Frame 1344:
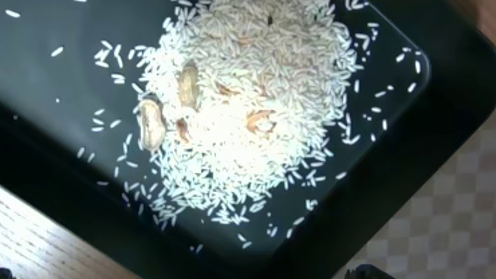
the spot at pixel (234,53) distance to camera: 22 cm
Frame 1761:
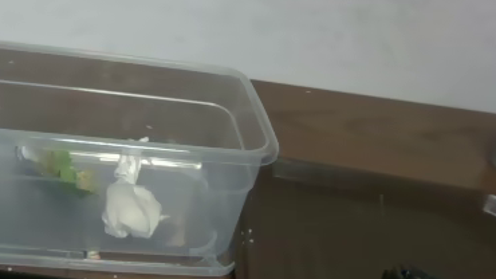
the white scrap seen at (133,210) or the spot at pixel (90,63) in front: the white scrap seen at (133,210)
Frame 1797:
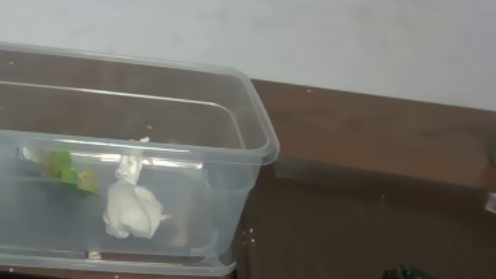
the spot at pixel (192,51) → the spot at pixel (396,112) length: 29 cm
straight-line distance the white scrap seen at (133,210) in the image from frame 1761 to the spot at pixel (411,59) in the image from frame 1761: 51 cm
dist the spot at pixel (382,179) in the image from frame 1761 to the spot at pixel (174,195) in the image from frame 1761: 25 cm
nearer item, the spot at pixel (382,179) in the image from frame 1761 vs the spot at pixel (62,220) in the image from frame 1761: the spot at pixel (62,220) in the image from frame 1761
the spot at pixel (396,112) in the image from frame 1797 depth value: 64 cm
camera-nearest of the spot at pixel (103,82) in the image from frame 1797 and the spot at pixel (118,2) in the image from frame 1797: the spot at pixel (103,82) in the image from frame 1797
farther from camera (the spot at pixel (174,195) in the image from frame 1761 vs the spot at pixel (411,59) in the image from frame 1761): the spot at pixel (411,59) in the image from frame 1761
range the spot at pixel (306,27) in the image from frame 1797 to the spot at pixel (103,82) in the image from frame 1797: 33 cm
